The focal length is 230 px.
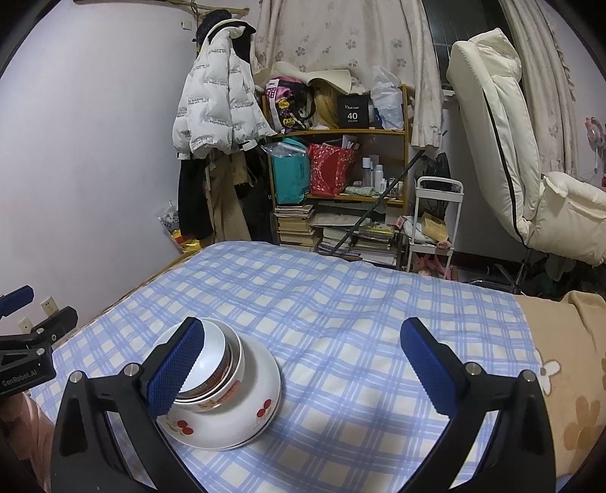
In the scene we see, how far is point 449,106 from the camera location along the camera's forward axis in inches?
34.48

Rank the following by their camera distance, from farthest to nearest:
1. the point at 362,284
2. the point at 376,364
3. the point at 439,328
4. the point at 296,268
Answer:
the point at 296,268, the point at 362,284, the point at 439,328, the point at 376,364

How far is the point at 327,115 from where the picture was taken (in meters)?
0.985

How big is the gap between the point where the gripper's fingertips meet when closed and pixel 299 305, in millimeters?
301

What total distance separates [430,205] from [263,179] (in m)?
0.926

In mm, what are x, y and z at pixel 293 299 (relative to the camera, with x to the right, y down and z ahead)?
(-17, 90, 441)

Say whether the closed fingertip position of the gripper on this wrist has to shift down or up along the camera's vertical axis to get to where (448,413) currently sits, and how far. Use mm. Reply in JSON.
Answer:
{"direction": "down", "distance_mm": 16}

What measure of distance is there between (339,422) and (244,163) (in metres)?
1.233

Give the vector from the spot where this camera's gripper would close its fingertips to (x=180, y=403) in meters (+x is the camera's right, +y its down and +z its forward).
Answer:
(-0.132, 0.127, 0.059)

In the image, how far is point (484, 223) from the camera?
1073 millimetres

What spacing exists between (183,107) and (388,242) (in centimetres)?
119.2

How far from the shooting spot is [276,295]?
18.05 inches

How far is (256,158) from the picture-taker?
128.4 cm

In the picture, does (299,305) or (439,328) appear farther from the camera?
(299,305)

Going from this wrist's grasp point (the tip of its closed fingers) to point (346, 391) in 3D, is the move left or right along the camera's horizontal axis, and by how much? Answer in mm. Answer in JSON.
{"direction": "right", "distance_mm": 57}

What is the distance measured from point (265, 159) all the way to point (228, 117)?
44.4 cm

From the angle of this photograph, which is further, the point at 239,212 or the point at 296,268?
the point at 239,212

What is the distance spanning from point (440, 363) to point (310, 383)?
0.261 m

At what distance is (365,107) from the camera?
0.892 metres

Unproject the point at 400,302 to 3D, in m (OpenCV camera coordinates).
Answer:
(0.184, 0.096, 0.407)

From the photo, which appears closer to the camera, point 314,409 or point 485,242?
point 314,409

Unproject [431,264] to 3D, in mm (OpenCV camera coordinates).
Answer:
(690, 70, 1118)

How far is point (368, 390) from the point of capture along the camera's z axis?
0.869 feet

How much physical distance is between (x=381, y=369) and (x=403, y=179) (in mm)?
900

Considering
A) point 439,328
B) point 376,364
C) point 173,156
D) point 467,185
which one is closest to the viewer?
point 376,364

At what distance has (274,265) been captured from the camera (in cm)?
56.9

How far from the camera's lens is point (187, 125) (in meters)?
0.813
